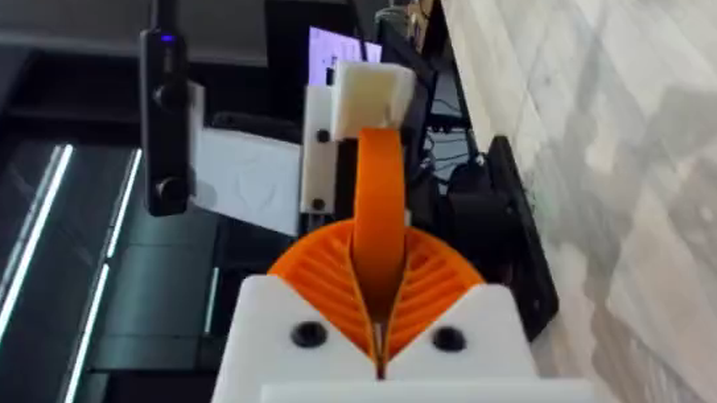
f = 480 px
<question>How far is the spot at (271, 153) away from the spot at (584, 225), in feet?</question>
<answer>about 0.7 feet</answer>
<question>How far is the spot at (321, 177) away from the spot at (152, 362), in feet?</question>
<answer>about 9.6 feet</answer>
<question>How far is the spot at (33, 349) away from the spot at (177, 308), in feet?</question>
<answer>about 2.4 feet</answer>
